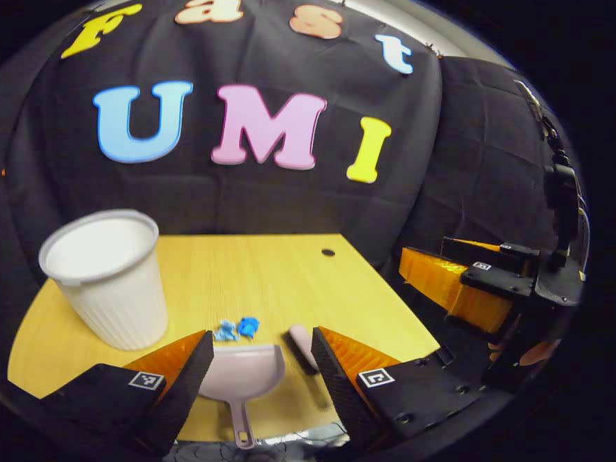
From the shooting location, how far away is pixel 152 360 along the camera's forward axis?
6.9cm

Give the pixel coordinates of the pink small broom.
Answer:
[302, 344]

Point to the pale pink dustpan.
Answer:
(240, 377)

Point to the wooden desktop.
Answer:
[258, 276]

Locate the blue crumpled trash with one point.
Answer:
[249,327]

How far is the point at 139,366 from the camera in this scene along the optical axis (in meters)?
0.06

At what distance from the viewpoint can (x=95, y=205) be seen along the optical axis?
401 mm

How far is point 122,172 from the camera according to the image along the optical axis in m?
0.40

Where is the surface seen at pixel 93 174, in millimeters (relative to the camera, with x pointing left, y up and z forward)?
(532, 178, 358)

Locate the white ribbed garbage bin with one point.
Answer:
(108,279)

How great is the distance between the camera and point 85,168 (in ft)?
1.11

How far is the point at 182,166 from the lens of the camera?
0.47 metres

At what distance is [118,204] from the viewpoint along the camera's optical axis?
1.426 feet

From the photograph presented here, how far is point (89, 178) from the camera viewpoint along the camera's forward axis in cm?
35.7

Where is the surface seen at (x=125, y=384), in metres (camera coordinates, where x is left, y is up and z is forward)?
(0.059, -0.062, 0.039)
